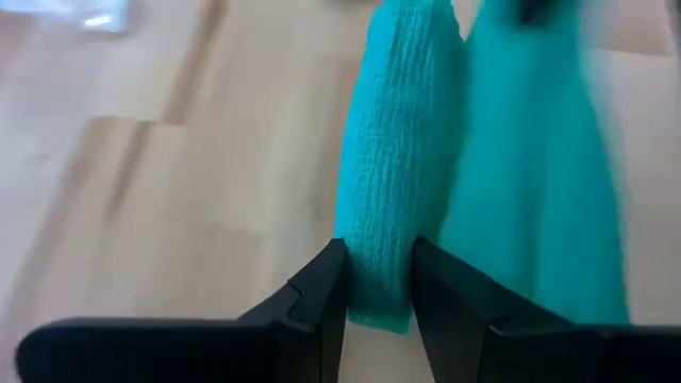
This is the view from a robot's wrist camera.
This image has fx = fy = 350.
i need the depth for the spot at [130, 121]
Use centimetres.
15.5 cm
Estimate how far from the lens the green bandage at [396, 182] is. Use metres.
0.098 m
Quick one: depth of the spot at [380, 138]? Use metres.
0.101 m
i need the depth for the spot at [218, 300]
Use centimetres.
13.3 cm
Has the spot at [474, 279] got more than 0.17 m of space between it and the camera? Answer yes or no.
no
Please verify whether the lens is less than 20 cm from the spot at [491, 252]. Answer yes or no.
yes
